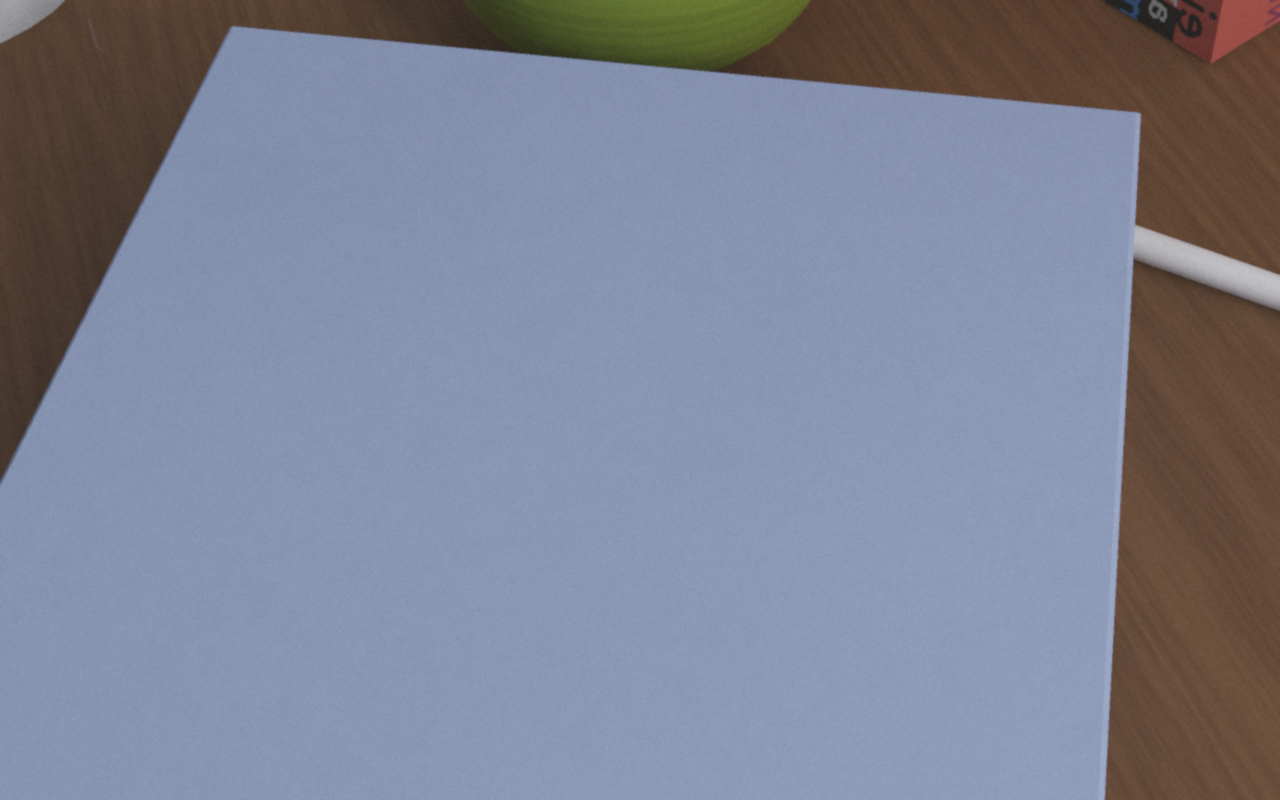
point (1065, 356) distance to camera (mm):
313
Euclidean point (1065, 356)–point (414, 126) (mm):
107
distance from camera to point (352, 97) (mm):
356
straight-line distance point (1116, 790) to point (408, 306) (mm):
120
